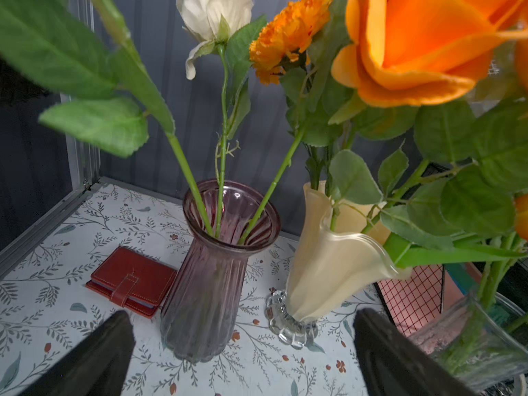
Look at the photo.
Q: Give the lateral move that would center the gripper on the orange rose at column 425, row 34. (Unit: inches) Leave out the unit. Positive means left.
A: -2.6
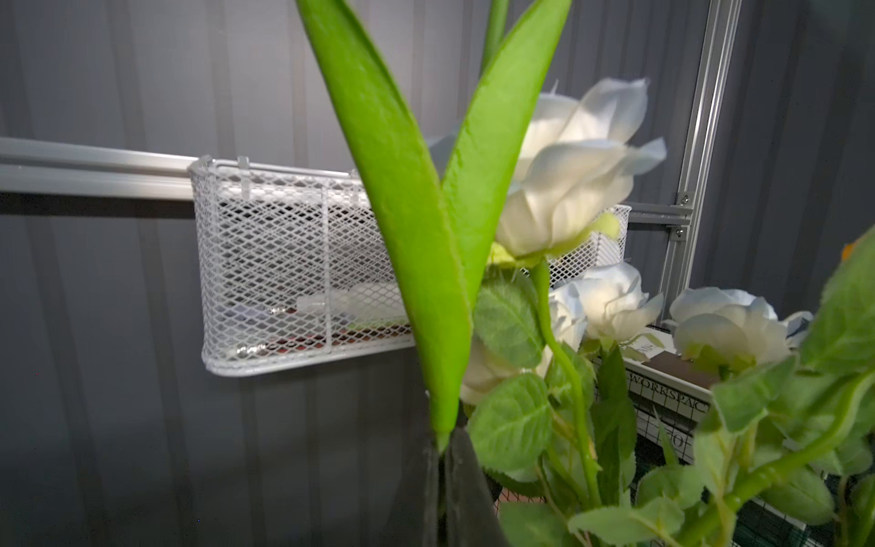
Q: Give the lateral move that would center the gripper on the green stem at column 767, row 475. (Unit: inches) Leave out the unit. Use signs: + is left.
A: -5.0
